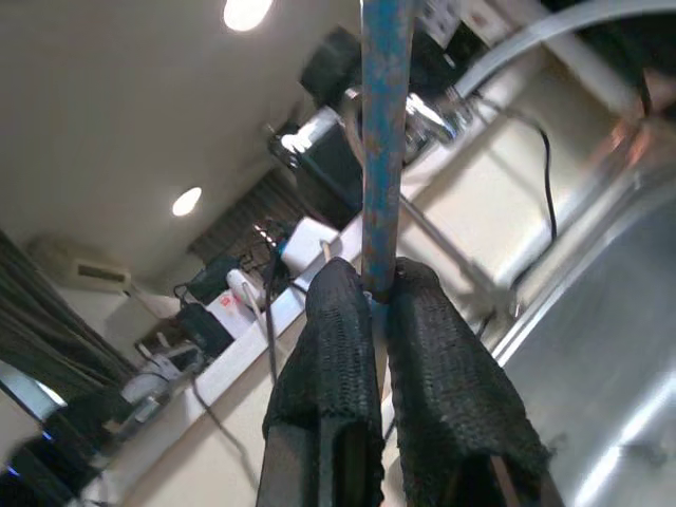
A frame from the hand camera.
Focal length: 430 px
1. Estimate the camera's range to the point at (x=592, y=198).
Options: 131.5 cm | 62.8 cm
62.8 cm
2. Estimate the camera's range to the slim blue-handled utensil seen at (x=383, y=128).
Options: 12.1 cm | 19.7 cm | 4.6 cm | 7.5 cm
7.5 cm
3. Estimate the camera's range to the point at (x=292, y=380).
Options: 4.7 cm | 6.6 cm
6.6 cm
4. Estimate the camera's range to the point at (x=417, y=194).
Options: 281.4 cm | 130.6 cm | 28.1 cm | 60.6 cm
60.6 cm
